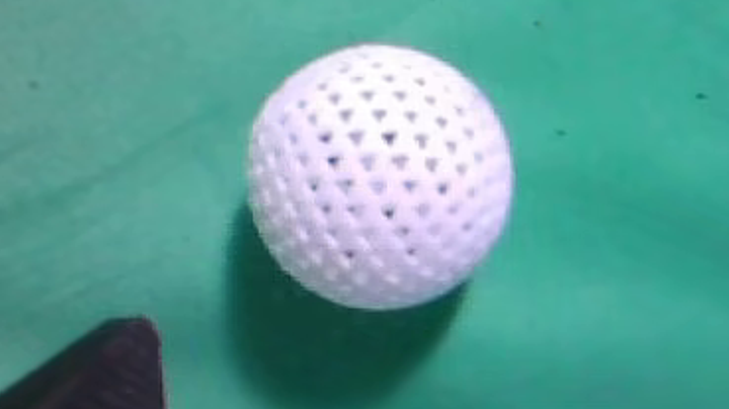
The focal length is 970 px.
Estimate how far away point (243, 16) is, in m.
0.167
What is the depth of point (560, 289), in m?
0.173
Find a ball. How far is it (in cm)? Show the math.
Position in the image: (380, 176)
Edges: (247, 176), (514, 176)
Size in pixels = 514 − 247 = 267 px
Physical size ≈ 3.8 cm
Depth = focal length × physical size / size in pixels = 970 × 3.8 / 267 = 13.8 cm
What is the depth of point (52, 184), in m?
0.165
